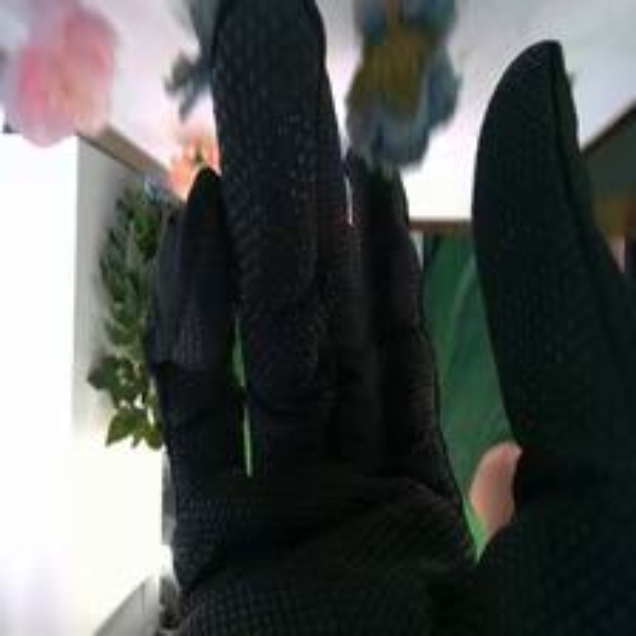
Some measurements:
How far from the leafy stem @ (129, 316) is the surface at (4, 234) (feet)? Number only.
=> 3.1
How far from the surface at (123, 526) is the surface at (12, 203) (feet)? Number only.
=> 6.0
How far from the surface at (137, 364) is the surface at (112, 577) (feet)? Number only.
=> 4.0
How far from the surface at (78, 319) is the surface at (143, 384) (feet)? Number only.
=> 1.8
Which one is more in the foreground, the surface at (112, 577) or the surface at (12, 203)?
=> surface at (12, 203)
